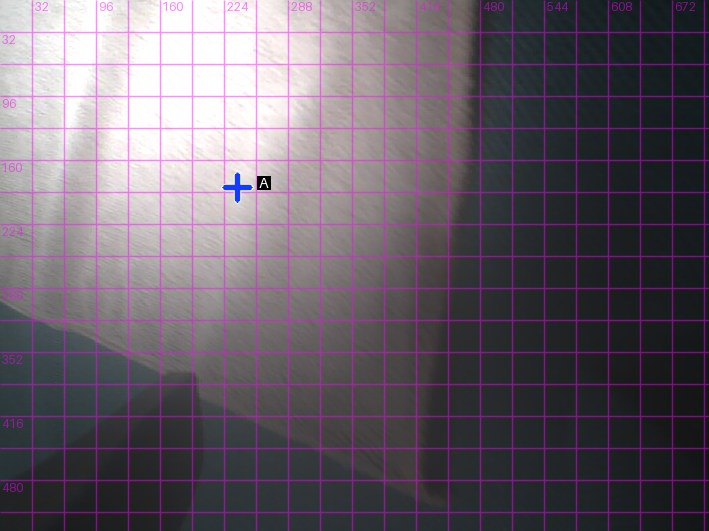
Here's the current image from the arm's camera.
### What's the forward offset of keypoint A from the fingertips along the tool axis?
5.1 centimetres

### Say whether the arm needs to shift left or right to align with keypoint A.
left

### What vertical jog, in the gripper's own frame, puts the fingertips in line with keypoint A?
up by 3.2 centimetres

